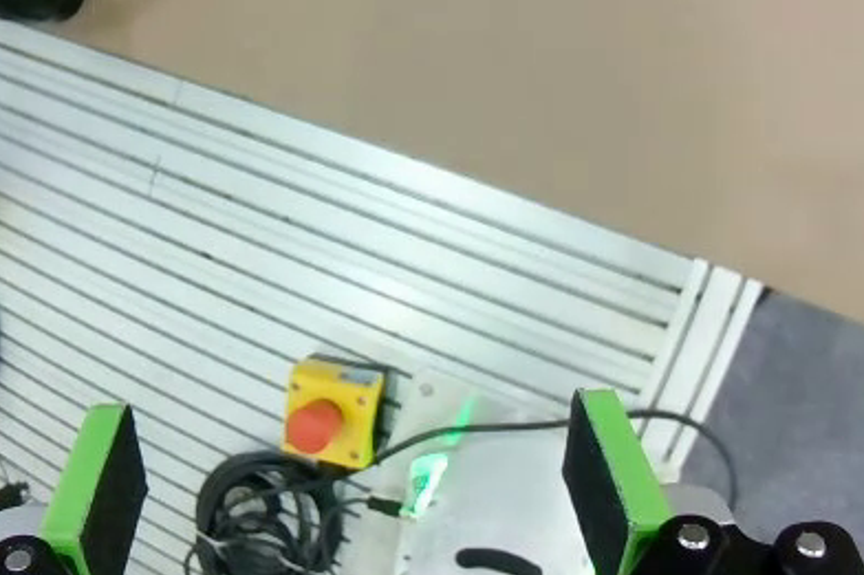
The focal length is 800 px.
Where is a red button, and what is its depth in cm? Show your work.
Location: (314, 424)
Edges: (294, 445), (333, 406)
Size in the image = sqrt((333 - 294)**2 + (445 - 406)**2) = 55 px
Actual size ~ 4.5 cm
Distance from the camera = focal length * actual size / size in the image = 800 * 4.5 / 55 = 65.5 cm
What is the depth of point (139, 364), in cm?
76.8
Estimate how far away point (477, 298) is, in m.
0.650
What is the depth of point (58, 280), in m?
0.791
